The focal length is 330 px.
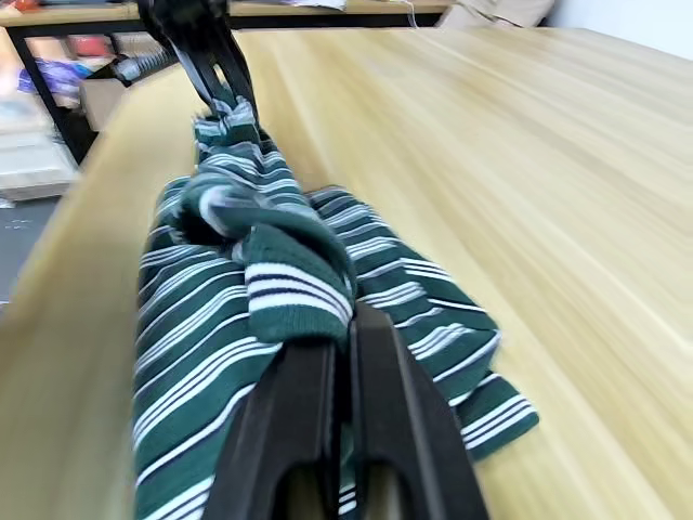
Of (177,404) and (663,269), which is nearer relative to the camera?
(177,404)

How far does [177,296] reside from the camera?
16.4 cm

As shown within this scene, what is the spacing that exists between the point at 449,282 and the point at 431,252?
4.7 centimetres

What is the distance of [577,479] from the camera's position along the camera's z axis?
14.0cm

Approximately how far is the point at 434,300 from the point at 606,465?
103mm

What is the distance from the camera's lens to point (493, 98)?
0.458 metres

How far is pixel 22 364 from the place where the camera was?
17.8 cm

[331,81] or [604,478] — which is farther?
[331,81]

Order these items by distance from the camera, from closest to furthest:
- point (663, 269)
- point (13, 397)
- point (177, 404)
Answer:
point (177, 404)
point (13, 397)
point (663, 269)

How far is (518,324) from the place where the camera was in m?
0.194

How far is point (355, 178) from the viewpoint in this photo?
30.8 centimetres

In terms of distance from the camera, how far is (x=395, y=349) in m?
0.068

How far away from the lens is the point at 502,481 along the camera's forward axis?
0.457 feet

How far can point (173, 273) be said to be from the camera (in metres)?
0.175

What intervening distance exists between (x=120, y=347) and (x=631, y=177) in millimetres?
440

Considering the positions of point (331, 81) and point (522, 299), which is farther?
point (331, 81)

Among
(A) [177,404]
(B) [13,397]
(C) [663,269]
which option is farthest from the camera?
(C) [663,269]

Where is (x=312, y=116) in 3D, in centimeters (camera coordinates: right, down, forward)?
(-4.2, -20.4, 40.8)

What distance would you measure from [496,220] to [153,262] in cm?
24.6

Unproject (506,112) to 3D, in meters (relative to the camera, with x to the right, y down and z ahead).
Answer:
(0.205, -0.217, 0.423)

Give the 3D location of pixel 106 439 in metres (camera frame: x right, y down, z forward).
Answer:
(-0.111, 0.074, 0.152)

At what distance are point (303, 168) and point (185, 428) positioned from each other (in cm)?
25.7

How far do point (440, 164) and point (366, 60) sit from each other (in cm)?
38.5
